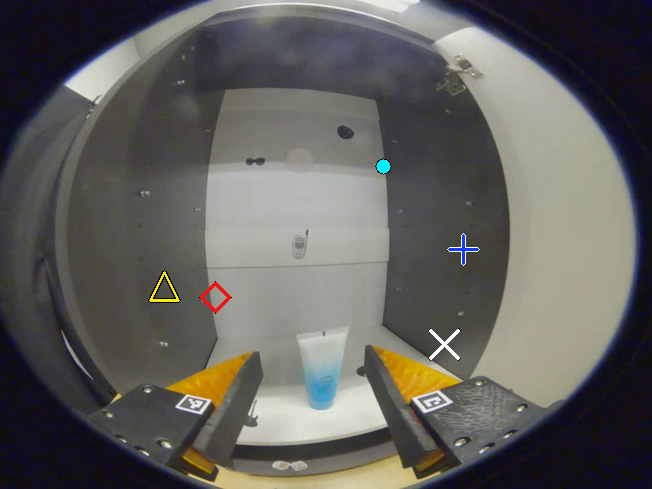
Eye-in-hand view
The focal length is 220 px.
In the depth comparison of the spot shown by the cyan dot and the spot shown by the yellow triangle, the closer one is the spot shown by the yellow triangle.
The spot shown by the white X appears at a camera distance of 27.5 cm.
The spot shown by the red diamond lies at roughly 37.3 cm from the camera.
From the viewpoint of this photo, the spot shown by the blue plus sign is 26.0 cm away.
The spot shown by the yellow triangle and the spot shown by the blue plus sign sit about 38.1 cm from each other.
